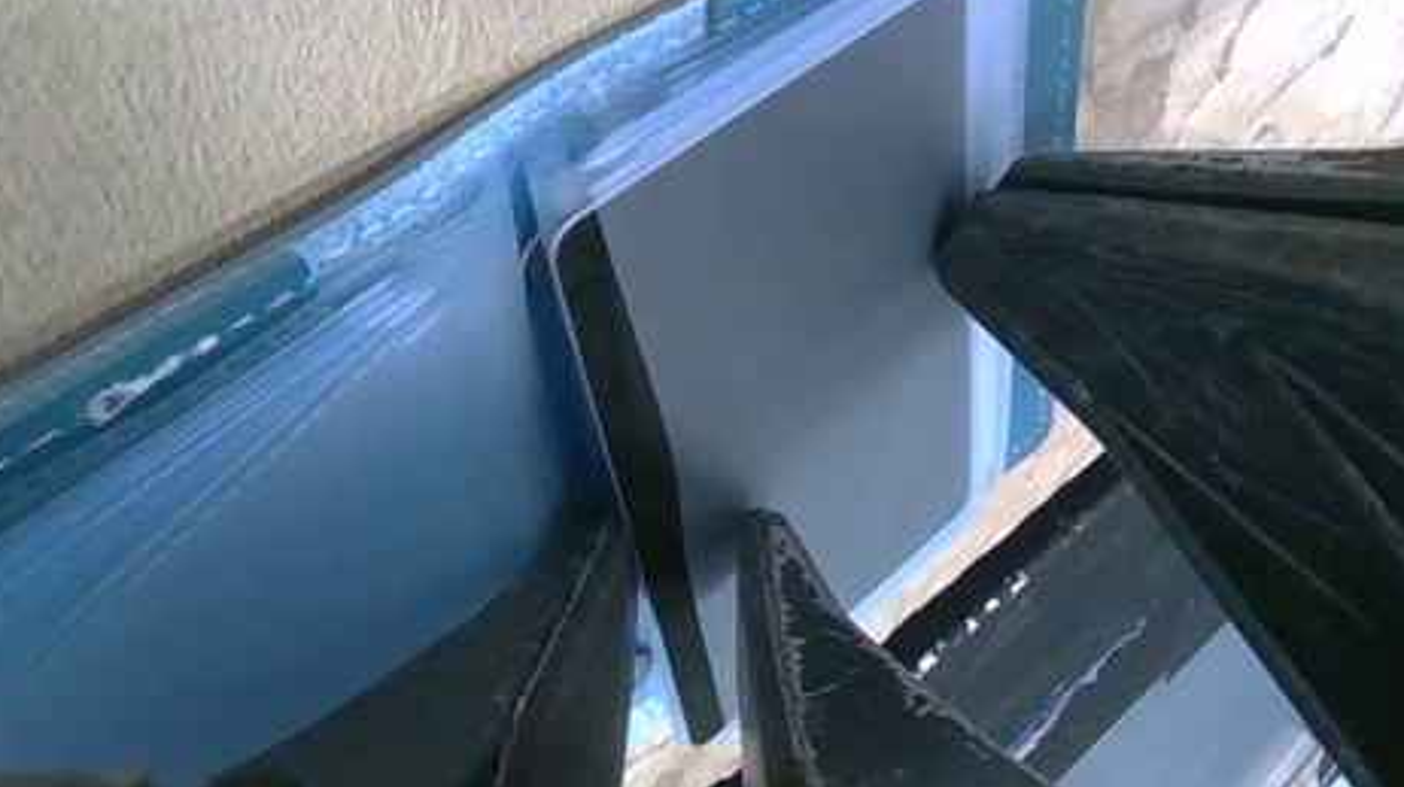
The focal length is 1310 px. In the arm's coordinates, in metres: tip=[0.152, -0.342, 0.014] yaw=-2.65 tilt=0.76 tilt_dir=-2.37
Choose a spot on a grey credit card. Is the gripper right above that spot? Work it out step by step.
Grey credit card: pixel (773, 335)
Going straight down, the gripper lands at: (666, 519)
Offset right in the picture ≈ 0.017 m
Offset up in the picture ≈ 0.018 m
Picture right, in the arm's axes = (cos(yaw), sin(yaw)) = (cos(-2.65), sin(-2.65)) = (-0.882, -0.472)
Picture up, in the arm's axes = (-sin(yaw), cos(yaw)) = (0.472, -0.882)
Move = offset right × picture right + offset up × picture up = 0.017 × (-0.882, -0.472) + 0.018 × (0.472, -0.882) = (-0.006, -0.024) m
Goal = tip + move = (0.152, -0.342) + (-0.006, -0.024) = (0.146, -0.366) m
Length of the move = √((-0.006)² + (-0.024)²) = 0.025 m
Lined up (within 0.02 m)? 0.025 ≥ 0.02, so no
